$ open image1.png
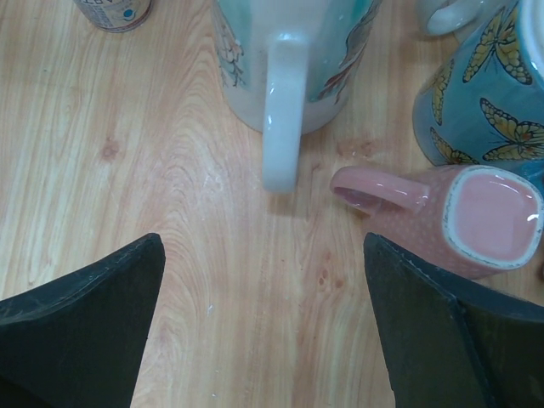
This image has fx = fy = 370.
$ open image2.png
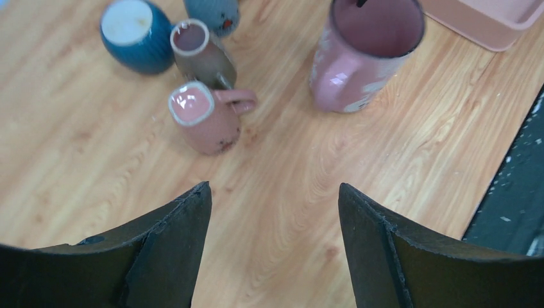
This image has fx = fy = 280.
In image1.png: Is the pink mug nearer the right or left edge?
right
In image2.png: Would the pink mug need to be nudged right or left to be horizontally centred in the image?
left
